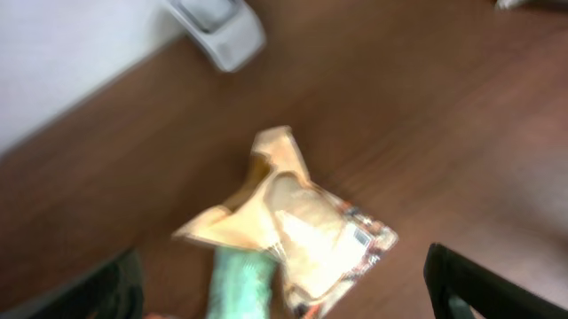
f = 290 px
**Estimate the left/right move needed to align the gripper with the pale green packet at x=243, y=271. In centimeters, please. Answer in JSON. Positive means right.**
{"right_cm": -4.4}

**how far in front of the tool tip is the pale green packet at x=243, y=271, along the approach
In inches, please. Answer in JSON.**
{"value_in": 6.1}

